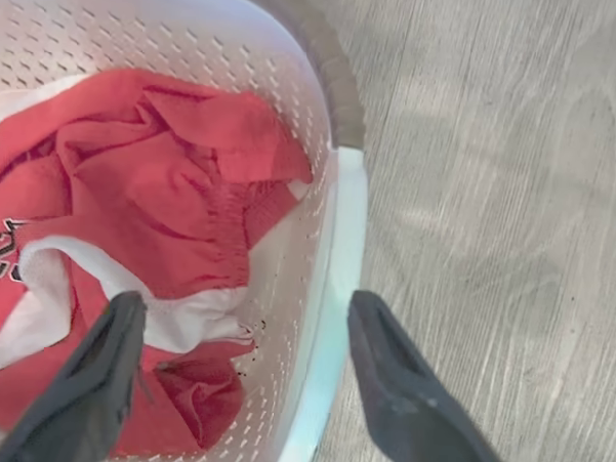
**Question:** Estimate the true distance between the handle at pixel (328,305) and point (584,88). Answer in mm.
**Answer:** 243

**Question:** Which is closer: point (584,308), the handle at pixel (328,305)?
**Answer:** handle at pixel (328,305)

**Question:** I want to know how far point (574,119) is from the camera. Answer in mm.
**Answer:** 307

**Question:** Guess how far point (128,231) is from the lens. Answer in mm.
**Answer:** 249

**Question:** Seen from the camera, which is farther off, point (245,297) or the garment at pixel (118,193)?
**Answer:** point (245,297)

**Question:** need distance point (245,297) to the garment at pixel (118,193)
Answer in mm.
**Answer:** 93

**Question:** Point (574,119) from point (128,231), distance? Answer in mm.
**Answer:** 256

